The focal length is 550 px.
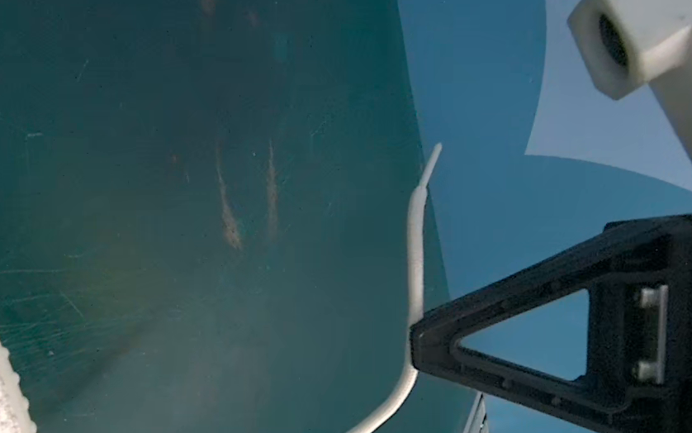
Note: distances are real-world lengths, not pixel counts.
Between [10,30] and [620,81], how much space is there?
0.200 metres

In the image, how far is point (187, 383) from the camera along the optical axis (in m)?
0.240

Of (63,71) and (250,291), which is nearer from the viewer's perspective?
(63,71)

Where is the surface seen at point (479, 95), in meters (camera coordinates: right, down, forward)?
(0.110, -0.093, 0.591)

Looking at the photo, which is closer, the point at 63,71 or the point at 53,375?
the point at 53,375

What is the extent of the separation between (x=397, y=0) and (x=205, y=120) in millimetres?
331

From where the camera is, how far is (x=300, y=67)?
1.236 ft

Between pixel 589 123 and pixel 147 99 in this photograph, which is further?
pixel 589 123

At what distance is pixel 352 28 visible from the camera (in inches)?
18.16

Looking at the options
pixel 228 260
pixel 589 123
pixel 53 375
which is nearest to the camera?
pixel 53 375

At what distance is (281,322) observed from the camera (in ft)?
1.053

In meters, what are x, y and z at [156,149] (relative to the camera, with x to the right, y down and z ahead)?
(-0.084, -0.027, 0.245)

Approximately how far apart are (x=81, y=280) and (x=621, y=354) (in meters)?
0.186

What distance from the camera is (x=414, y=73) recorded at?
1.924 ft

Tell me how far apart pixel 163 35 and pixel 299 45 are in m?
0.130

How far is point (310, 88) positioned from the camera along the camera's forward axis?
38.8cm

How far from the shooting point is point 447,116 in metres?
0.598

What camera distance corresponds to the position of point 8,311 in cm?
16.6

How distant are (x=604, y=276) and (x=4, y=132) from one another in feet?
0.658

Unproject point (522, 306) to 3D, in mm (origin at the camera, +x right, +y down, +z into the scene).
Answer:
(58, 31, 209)

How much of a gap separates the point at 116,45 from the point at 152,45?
0.073 ft

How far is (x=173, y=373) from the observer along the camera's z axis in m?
0.233

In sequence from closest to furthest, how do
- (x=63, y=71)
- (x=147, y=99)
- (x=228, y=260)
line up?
(x=63, y=71), (x=147, y=99), (x=228, y=260)
